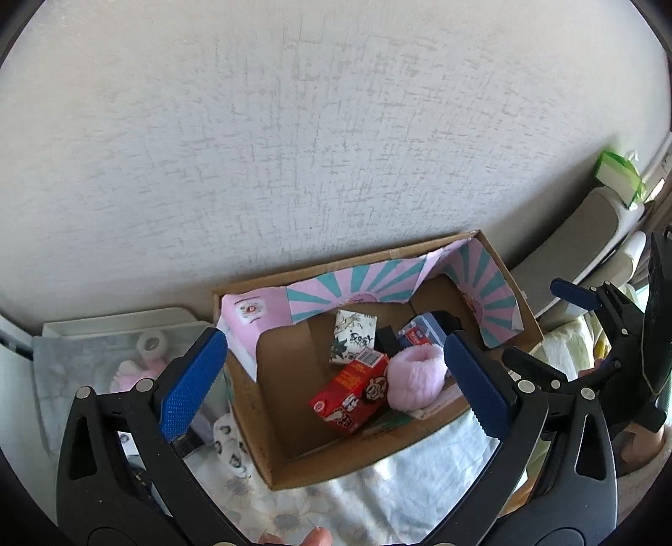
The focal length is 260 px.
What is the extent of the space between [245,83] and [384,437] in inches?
11.37

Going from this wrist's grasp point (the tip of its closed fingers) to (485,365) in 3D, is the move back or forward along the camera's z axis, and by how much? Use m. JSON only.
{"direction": "back", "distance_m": 0.052}

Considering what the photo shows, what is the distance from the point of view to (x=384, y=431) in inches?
8.23

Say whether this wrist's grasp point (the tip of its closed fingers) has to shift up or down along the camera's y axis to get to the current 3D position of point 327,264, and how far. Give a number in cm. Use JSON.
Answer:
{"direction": "up", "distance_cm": 4.1}

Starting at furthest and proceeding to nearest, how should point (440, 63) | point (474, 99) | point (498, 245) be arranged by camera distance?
1. point (498, 245)
2. point (474, 99)
3. point (440, 63)

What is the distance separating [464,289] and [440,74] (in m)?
0.294

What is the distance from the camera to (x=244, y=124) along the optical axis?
13.9cm

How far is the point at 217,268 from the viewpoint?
9.76 inches

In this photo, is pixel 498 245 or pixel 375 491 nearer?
pixel 375 491

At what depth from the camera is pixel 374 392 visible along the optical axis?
24.5 cm

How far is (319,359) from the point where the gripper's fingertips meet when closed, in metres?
0.170

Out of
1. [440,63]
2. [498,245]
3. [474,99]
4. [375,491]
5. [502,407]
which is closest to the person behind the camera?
[502,407]

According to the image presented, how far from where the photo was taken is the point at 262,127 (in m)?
0.145

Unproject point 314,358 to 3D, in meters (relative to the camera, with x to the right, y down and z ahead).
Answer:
(-0.022, 0.101, 0.285)

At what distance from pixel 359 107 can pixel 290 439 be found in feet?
1.020

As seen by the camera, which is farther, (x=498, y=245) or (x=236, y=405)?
(x=498, y=245)

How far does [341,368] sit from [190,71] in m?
0.305

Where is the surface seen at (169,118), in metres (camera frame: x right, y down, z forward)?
(-0.100, -0.093, 0.112)

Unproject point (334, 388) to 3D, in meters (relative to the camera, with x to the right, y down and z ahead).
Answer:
(0.000, 0.119, 0.243)

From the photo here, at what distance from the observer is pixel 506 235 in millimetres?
404

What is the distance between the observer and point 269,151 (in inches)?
6.38

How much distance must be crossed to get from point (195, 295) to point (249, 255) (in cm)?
9.3

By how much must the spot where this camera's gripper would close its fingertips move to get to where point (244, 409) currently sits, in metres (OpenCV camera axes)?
(-0.072, 0.078, 0.048)

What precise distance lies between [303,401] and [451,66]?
1.125 feet

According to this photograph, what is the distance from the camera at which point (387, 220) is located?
0.884 feet

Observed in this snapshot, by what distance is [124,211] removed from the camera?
0.150 m
